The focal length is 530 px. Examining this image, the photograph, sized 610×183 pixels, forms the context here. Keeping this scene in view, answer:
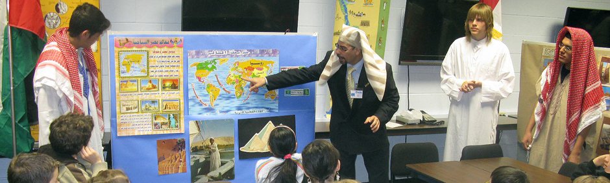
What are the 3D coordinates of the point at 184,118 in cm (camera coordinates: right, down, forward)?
(-76, 17, 335)

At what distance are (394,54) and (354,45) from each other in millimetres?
1728

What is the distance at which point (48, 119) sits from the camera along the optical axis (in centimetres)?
278

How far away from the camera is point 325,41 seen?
15.0ft

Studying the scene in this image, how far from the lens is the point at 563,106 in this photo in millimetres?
3912

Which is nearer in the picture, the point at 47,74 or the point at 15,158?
the point at 15,158

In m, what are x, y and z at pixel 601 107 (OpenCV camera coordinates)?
(2.09, 0.11, 3.72)

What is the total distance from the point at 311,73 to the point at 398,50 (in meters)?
1.67

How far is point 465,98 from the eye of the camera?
4.08 meters

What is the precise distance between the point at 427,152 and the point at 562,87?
3.63ft

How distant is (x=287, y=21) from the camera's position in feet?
13.3

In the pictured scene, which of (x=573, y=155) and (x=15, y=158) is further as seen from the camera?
(x=573, y=155)

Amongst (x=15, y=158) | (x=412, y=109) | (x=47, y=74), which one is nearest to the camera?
(x=15, y=158)

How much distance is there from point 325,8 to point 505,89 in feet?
5.26

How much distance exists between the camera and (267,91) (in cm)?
352

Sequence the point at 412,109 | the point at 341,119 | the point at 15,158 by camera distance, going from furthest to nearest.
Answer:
the point at 412,109 → the point at 341,119 → the point at 15,158

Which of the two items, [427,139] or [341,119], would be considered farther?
[427,139]

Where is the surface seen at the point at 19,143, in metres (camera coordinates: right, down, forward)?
(-1.79, 0.32, 3.31)

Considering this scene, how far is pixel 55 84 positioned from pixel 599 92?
3.51 m

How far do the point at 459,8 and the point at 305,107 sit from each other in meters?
2.11

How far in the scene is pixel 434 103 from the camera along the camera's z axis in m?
5.22

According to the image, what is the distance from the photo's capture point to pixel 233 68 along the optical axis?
3.41m

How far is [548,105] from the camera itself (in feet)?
13.1
